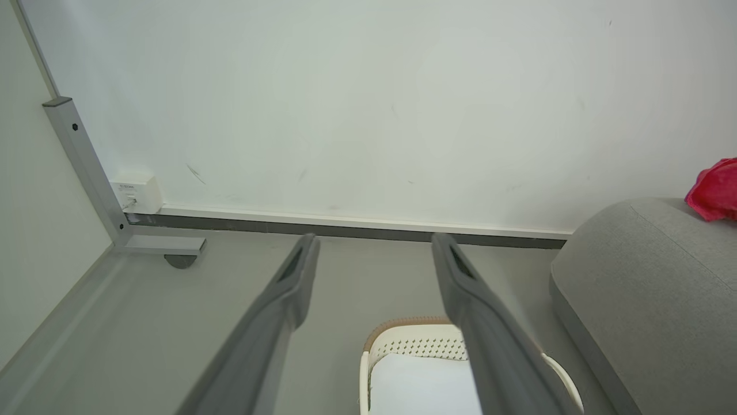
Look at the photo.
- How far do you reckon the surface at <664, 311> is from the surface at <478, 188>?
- Roughly 452mm in a straight line.
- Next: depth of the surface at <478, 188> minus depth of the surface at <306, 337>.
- The surface at <478, 188> is farther by 189mm.
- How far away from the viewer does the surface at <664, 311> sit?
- It's 415mm away.
